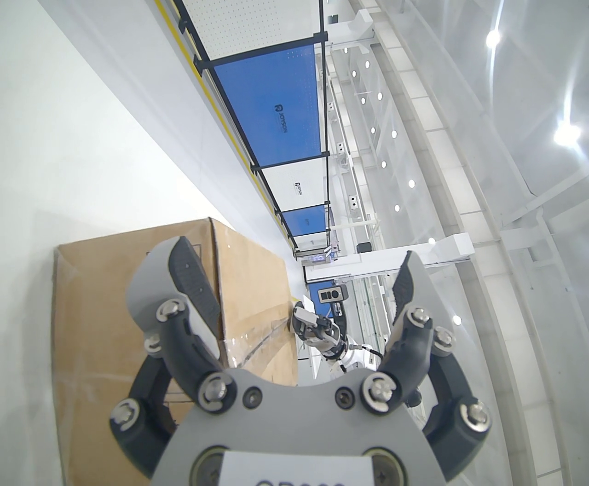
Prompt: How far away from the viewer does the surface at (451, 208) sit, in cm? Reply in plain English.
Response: From the viewpoint of this photo, the surface at (451, 208) is 820.8 centimeters away.

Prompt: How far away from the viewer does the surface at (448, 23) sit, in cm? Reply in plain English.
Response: From the viewpoint of this photo, the surface at (448, 23) is 698.9 centimeters away.

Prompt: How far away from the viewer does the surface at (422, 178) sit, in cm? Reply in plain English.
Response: From the viewpoint of this photo, the surface at (422, 178) is 902.9 centimeters away.

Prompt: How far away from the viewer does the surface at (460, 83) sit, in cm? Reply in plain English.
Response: From the viewpoint of this photo, the surface at (460, 83) is 747.1 centimeters away.

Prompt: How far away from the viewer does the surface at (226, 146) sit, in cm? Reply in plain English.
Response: From the viewpoint of this photo, the surface at (226, 146) is 237.7 centimeters away.

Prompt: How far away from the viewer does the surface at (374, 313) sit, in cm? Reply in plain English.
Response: From the viewpoint of this photo, the surface at (374, 313) is 943.9 centimeters away.

